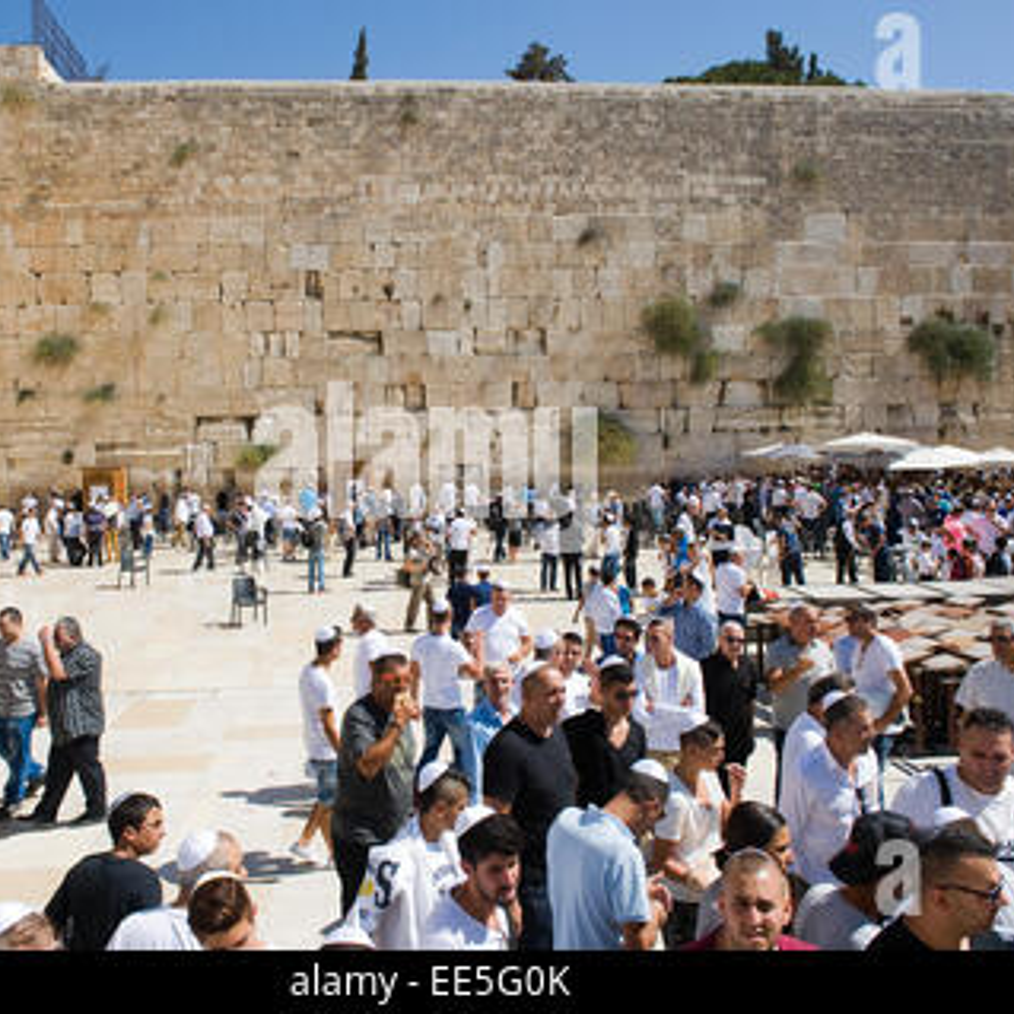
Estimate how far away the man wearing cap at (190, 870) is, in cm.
246.9
